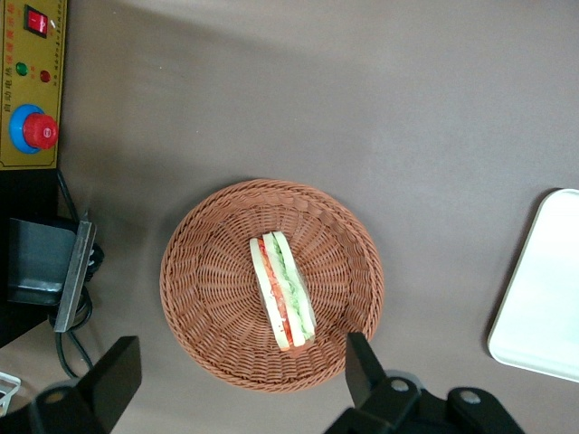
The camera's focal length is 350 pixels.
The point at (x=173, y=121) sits 18.8 inches from the camera.
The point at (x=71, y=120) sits 19.0 inches from the camera.
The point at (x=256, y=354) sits 20.0 inches from the camera.
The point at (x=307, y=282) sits 19.1 inches from the camera.
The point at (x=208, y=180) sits 19.2 inches from the camera.
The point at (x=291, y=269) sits 17.0 inches from the camera.
